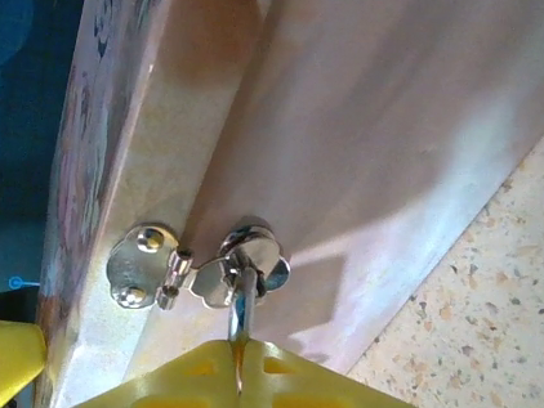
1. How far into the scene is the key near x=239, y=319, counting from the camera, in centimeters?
9.2 cm or so.
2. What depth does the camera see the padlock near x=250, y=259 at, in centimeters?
The padlock near x=250, y=259 sits about 9.8 cm away.
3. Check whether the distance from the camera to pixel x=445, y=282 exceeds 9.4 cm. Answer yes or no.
Yes.
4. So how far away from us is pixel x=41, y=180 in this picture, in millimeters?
About 682 mm from the camera.
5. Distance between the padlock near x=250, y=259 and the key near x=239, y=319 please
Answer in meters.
I get 0.012 m.
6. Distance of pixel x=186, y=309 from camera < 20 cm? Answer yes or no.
Yes.
